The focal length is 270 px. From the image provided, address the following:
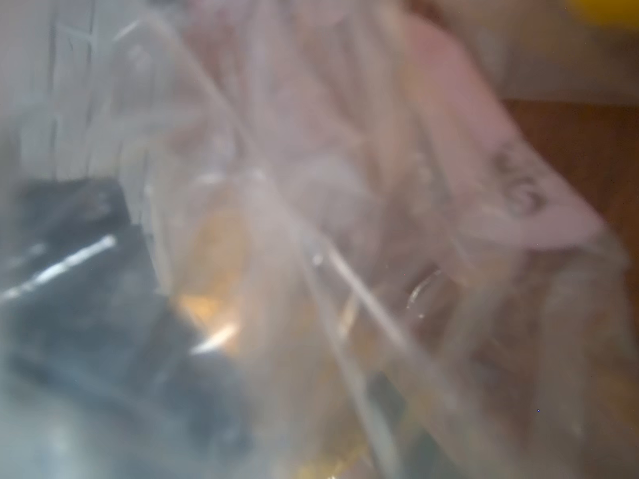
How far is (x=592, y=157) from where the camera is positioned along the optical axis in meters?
0.07

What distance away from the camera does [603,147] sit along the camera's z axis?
73mm

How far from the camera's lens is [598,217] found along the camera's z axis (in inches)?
2.88

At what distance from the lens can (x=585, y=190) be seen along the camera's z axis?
75 mm

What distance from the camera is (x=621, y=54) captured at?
2.81 inches

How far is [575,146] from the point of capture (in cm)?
7.6
